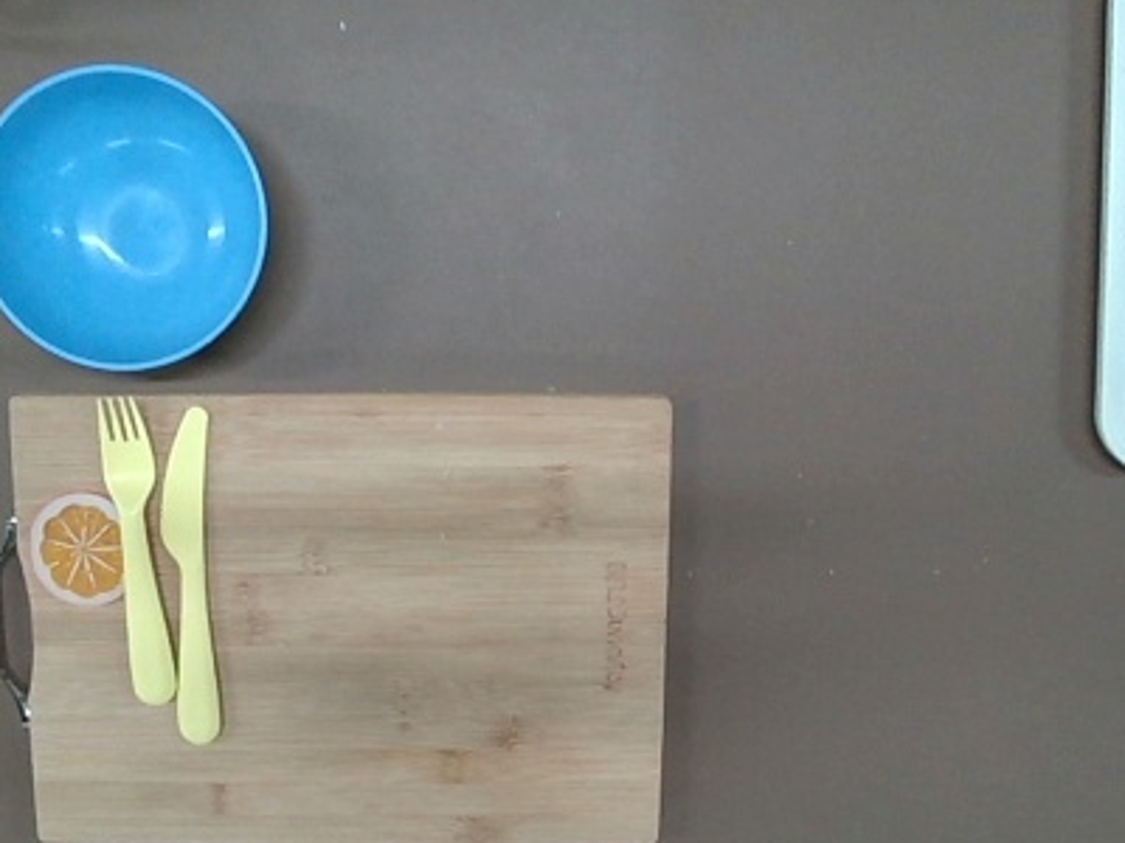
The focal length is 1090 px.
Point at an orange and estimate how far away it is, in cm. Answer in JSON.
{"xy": [74, 538], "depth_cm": 54.3}
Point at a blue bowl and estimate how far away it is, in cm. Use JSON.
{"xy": [113, 195], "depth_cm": 51.6}
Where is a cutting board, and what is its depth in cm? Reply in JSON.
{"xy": [437, 566], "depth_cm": 55.1}
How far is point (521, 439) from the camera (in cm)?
54.2
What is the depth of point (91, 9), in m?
0.519
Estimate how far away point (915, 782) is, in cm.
58.2
